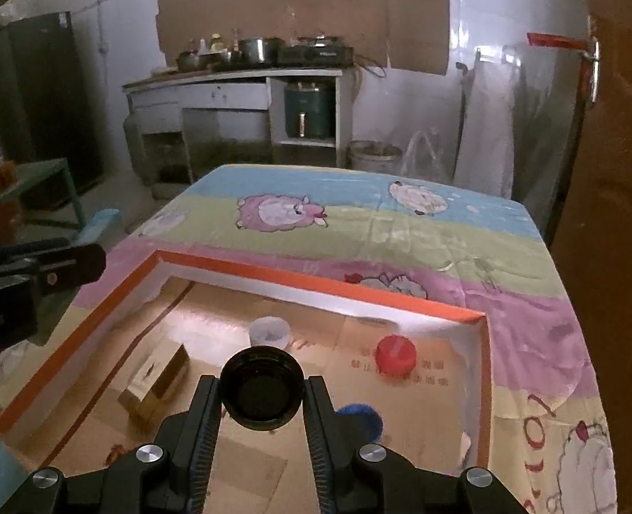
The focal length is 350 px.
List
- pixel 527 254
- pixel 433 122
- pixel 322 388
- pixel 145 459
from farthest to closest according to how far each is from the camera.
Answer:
pixel 433 122 → pixel 527 254 → pixel 322 388 → pixel 145 459

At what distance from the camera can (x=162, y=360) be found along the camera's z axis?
0.217 metres

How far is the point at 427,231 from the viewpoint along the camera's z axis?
0.414 meters

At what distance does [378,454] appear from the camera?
74 millimetres

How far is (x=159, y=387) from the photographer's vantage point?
20.8cm

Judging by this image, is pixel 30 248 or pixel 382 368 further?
pixel 382 368

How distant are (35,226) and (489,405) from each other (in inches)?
87.20

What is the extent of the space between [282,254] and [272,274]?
0.265 feet

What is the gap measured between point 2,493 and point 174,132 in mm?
2003

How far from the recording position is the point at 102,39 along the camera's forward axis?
1936mm

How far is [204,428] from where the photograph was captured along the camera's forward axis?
0.275 ft

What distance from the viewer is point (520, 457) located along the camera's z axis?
181mm

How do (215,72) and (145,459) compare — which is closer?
(145,459)

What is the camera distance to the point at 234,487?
166 mm

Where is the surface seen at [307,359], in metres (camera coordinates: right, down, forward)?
(-0.005, 0.074, 0.248)

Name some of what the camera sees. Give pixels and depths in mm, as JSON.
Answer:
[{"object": "dark fridge", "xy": [42, 96], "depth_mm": 1725}]

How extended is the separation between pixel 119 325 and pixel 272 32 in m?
2.056

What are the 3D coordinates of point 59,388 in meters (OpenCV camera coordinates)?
(-0.194, 0.098, 0.203)
